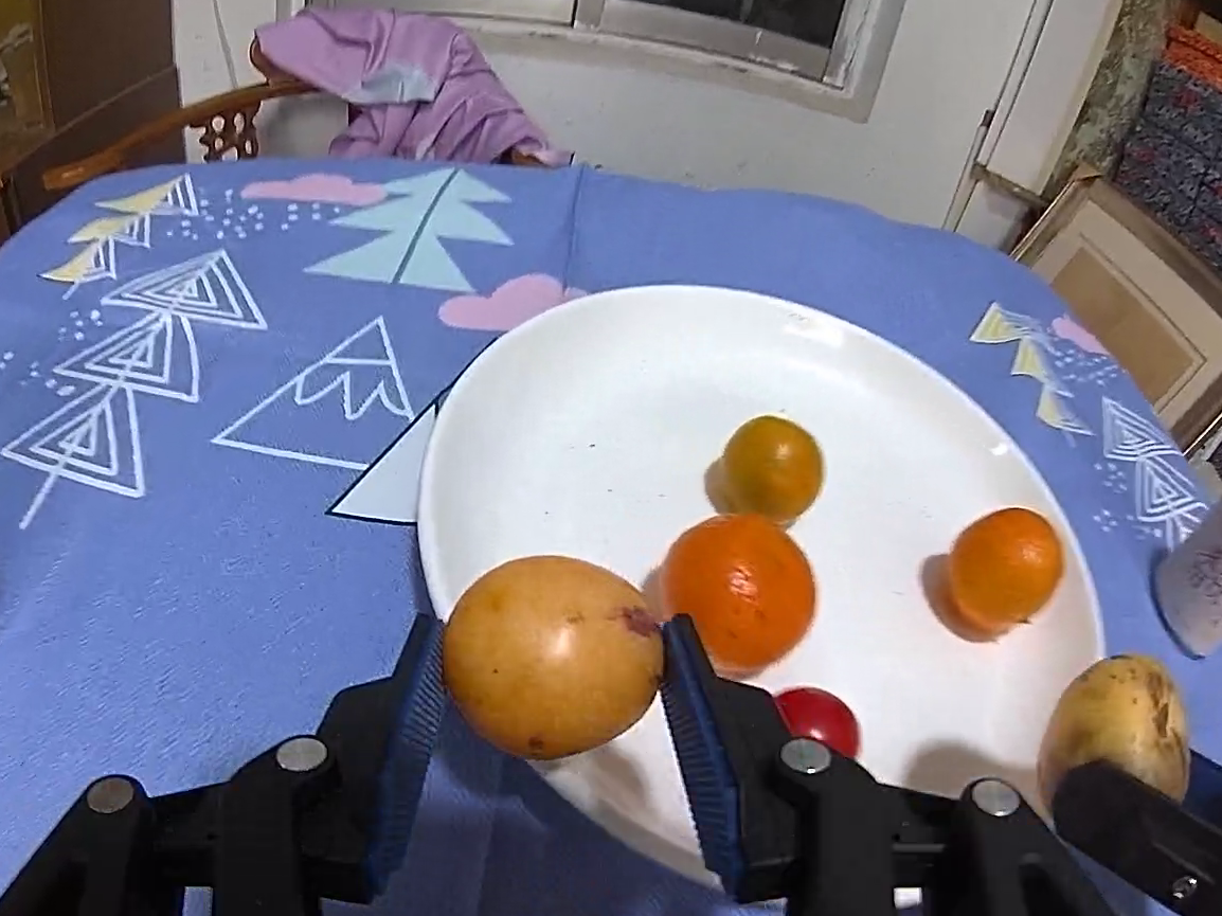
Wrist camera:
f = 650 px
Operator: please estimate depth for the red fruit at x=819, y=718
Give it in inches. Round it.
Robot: It's roughly 6 inches from the lens.
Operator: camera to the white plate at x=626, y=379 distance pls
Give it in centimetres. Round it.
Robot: About 26 centimetres.
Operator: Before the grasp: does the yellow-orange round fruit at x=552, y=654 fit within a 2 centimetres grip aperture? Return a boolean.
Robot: false
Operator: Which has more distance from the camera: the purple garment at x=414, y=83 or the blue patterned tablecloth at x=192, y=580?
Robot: The purple garment is deeper.
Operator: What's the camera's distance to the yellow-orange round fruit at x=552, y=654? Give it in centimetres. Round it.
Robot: Roughly 10 centimetres from the viewpoint.
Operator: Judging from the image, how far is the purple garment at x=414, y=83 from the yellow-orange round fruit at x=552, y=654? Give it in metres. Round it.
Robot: The distance is about 0.91 metres.
